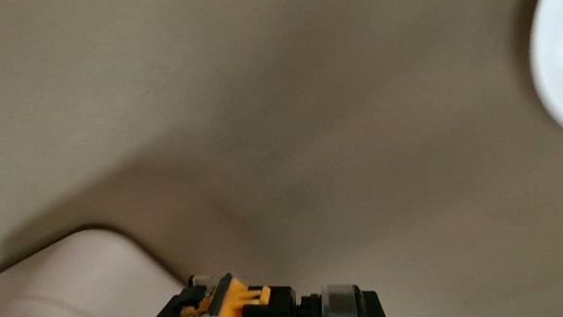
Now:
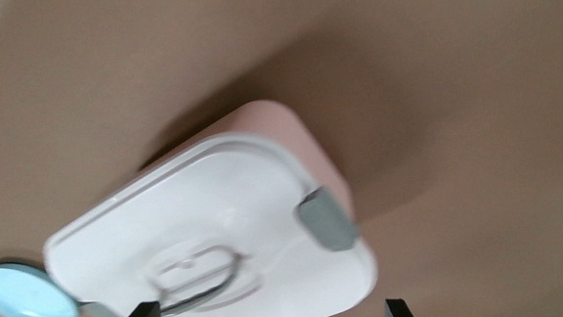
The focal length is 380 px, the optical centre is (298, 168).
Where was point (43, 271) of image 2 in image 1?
out of view
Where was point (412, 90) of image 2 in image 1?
[262, 231]
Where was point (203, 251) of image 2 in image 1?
out of view
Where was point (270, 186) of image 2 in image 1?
out of view
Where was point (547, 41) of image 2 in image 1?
[412, 195]
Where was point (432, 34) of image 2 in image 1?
[272, 179]
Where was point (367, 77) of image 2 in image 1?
[205, 215]
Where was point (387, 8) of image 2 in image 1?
[212, 148]
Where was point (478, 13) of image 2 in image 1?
[323, 161]
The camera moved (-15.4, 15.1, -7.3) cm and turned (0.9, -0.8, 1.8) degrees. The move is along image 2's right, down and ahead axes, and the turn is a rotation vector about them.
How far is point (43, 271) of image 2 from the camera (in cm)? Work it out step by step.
In image 1: out of view, so can't triangulate
Estimated depth ≈ 67.0 cm
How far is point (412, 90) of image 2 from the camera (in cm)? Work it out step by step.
In image 1: (262, 231)
Lens distortion: small
Without the rotation = (262, 231) rotated by (-0.9, 0.8, -1.8) degrees = (269, 238)
Shift in y = 238 - 90 = 148 px
Pixels from centre = 238 - 168 = 70 px
Depth = (focal length × move down - pixels from centre × move ahead) / shift = (380 × 15.1 - 70 × (-7.3)) / 148 = (5738 - (-511)) / 148 = 6249 / 148 = 42.2 cm
